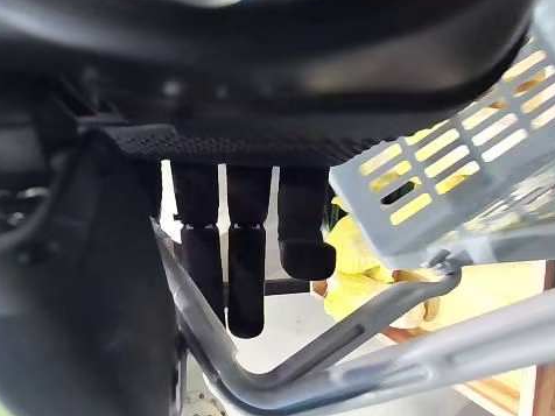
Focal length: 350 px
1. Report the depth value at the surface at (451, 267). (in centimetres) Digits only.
16.3
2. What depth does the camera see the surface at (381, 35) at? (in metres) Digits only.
0.046
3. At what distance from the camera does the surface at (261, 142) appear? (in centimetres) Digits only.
7.1
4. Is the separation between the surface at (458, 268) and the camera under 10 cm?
No
